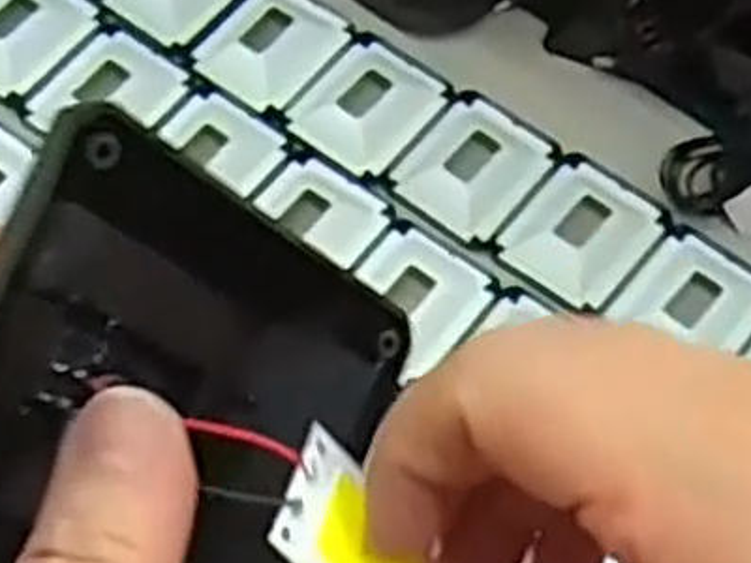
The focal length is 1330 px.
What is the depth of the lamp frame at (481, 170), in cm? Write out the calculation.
Edge pixels: (511, 118), (427, 218)
Real span ≈ 7.0 cm
Span in pixels = √((511 - 427)² + (218 - 118)²) = 131 px
Distance = focal length × real span / span in pixels = 1330 × 7.0 / 131 = 71.1 cm
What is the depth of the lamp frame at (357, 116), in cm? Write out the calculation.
Edge pixels: (410, 63), (322, 154)
Real span ≈ 7.0 cm
Span in pixels = √((410 - 322)² + (154 - 63)²) = 127 px
Distance = focal length × real span / span in pixels = 1330 × 7.0 / 127 = 73.3 cm
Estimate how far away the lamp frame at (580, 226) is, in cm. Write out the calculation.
Edge pixels: (621, 185), (536, 283)
Real span ≈ 6.8 cm
Span in pixels = √((621 - 536)² + (283 - 185)²) = 130 px
Distance = focal length × real span / span in pixels = 1330 × 6.8 / 130 = 69.6 cm
